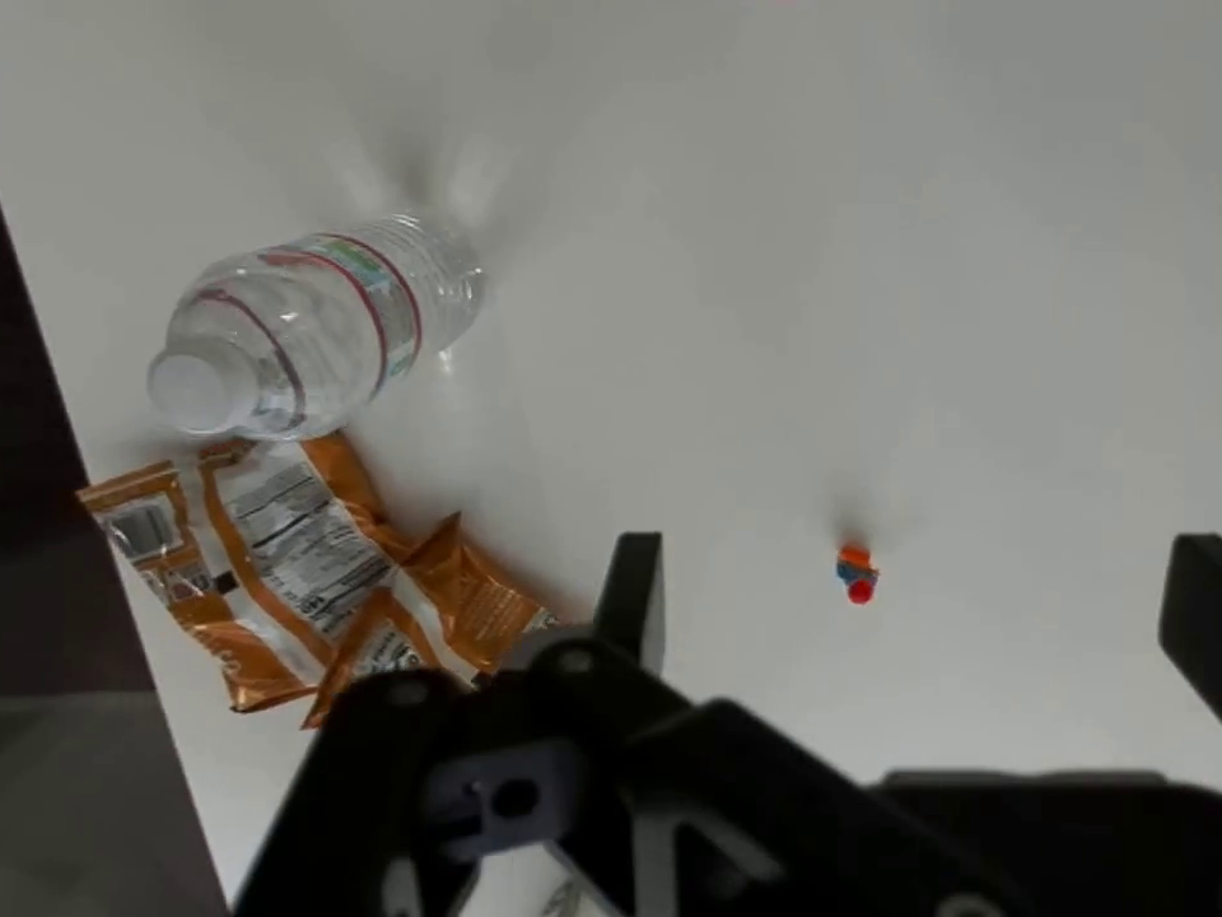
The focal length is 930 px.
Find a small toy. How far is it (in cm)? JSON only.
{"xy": [857, 575], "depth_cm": 48.0}
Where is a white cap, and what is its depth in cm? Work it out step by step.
Position in the image: (201, 373)
Opposite edges: (203, 339), (203, 433)
Span in the image = 433 - 339 = 94 px
Actual span ≈ 2.7 cm
Distance from the camera = focal length * actual span / span in the image = 930 * 2.7 / 94 = 26.7 cm
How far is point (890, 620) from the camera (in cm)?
51.8
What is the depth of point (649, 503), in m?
0.496
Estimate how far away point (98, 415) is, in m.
0.486
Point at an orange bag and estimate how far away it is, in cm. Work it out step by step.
Position in the image: (246, 526)
Opposite edges: (169, 610), (362, 469)
Span in the image = sqrt((362 - 169)^2 + (610 - 469)^2) = 239 px
Actual span ≈ 11.8 cm
Distance from the camera = focal length * actual span / span in the image = 930 * 11.8 / 239 = 45.9 cm
